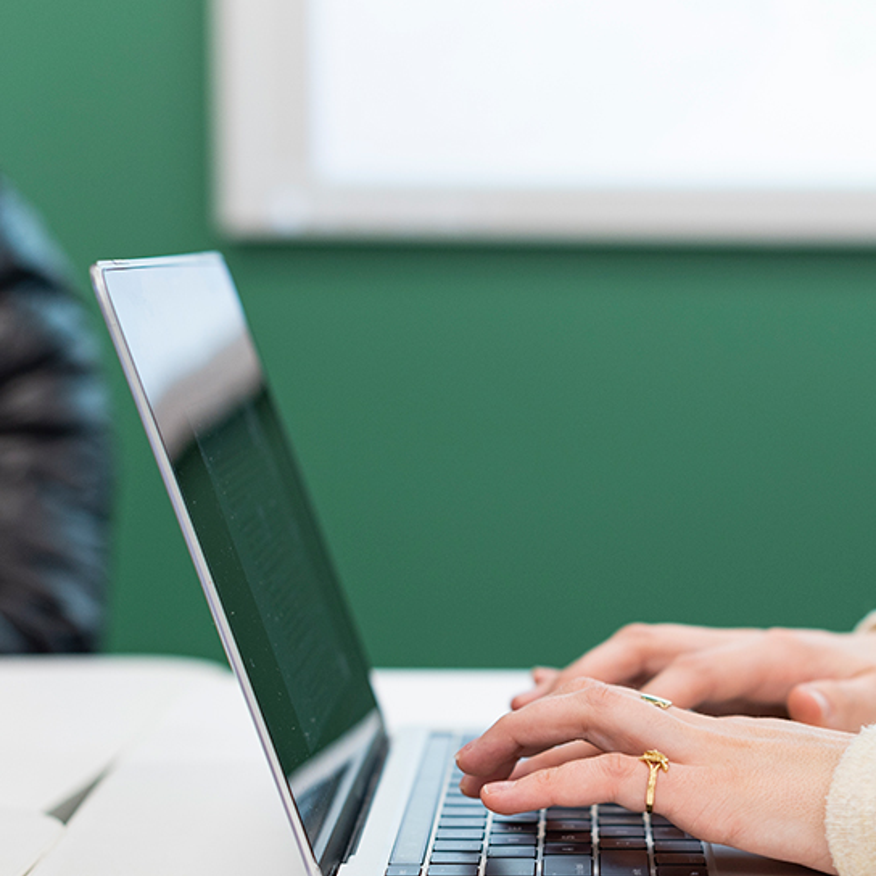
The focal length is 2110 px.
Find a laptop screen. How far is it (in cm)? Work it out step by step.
Position in the image: (250, 530)
Edges: (158, 260), (342, 849)
Apparent span = √((342 - 158)² + (849 - 260)²) = 617 px
True span ≈ 19.9 cm
Depth = focal length · true span / apparent span = 2110 · 19.9 / 617 = 68.1 cm
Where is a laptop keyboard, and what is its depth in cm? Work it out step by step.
Position in the image: (546, 846)
Edges: (398, 842), (704, 849)
Apparent span = √((704 - 398)² + (849 - 842)²) = 306 px
True span ≈ 9.5 cm
Depth = focal length · true span / apparent span = 2110 · 9.5 / 306 = 65.5 cm
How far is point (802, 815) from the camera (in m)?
0.630
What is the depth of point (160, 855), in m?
0.672
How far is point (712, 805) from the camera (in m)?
0.638
